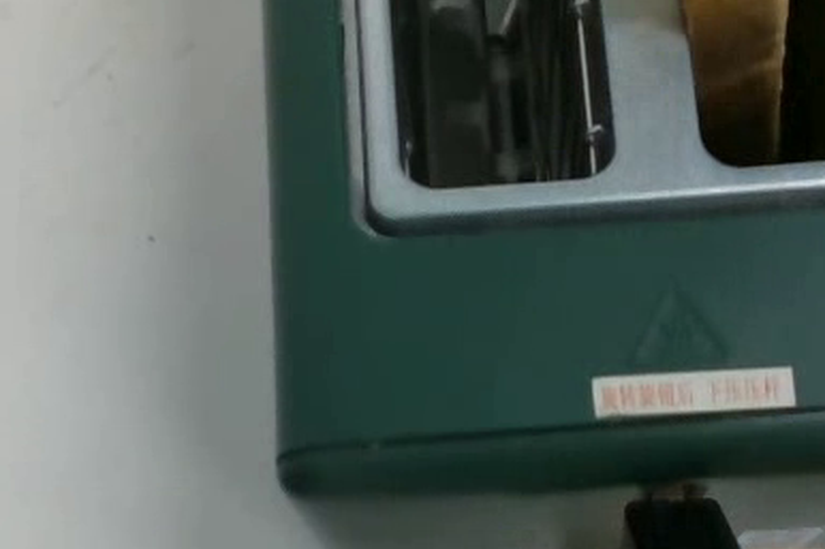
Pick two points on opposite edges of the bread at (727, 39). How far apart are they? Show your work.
Real size ≈ 1.5 cm
Opposite edges: (688, 41), (785, 38)
Size in pixels = √((785 - 688)² + (41 - 38)²) = 97 px
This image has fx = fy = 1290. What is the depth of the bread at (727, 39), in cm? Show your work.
Depth = focal length · real size / size in pixels = 1290 · 1.5 / 97 = 19.9 cm
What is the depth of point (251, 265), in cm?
37.2
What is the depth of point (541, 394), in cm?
19.4
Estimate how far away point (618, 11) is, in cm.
21.1
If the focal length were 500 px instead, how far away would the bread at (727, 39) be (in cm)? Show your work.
Depth = focal length · real size / size in pixels = 500 · 1.5 / 97 = 7.7 cm
